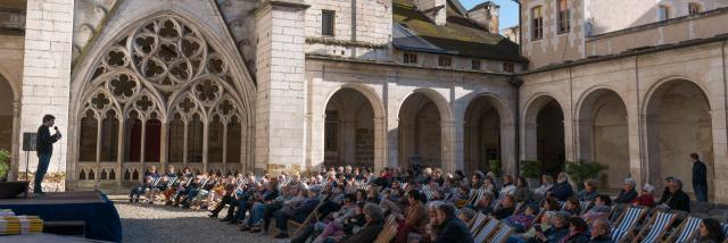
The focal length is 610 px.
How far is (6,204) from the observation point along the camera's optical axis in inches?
319

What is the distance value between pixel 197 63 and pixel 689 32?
1401 cm

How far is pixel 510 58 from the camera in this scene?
2212cm

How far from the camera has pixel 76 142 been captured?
15.8 m

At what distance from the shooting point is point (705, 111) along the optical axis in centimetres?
1806

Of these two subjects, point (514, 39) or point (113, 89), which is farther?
point (514, 39)

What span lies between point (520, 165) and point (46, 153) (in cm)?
1508

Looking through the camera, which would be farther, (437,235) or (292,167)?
(292,167)

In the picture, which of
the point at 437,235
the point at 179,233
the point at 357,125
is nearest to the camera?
the point at 437,235

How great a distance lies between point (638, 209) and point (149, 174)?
464 inches

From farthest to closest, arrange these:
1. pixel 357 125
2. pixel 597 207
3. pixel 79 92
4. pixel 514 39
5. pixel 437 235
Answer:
pixel 514 39, pixel 357 125, pixel 79 92, pixel 597 207, pixel 437 235

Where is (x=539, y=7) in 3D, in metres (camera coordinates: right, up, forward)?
(6.47, 4.21, 22.61)

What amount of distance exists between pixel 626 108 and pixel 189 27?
13117mm

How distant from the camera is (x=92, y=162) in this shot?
16.3 metres

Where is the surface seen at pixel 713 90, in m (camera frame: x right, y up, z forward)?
(8.54, 0.76, 15.00)

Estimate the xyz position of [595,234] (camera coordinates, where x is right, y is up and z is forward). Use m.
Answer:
(2.33, -1.14, 6.18)

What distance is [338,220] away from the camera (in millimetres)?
8586

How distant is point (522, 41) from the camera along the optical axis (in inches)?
914

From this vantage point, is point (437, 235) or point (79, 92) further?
point (79, 92)

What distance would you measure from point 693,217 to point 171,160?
15801mm

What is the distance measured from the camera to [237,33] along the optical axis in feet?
58.3

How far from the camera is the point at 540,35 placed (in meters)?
22.5

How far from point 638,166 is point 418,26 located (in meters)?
9.90
